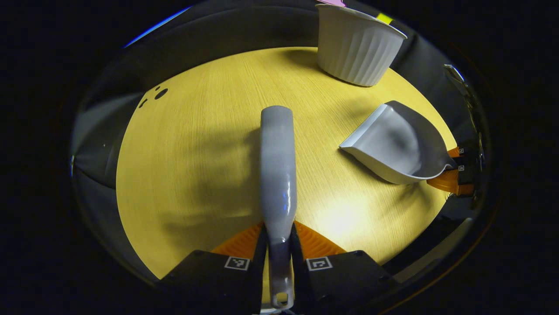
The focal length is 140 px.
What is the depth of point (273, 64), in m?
0.233
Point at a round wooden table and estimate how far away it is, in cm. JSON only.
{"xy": [196, 153], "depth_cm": 17.0}
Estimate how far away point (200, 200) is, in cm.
14.9
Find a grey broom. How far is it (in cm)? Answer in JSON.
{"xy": [277, 166], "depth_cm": 10.5}
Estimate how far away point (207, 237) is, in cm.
13.3
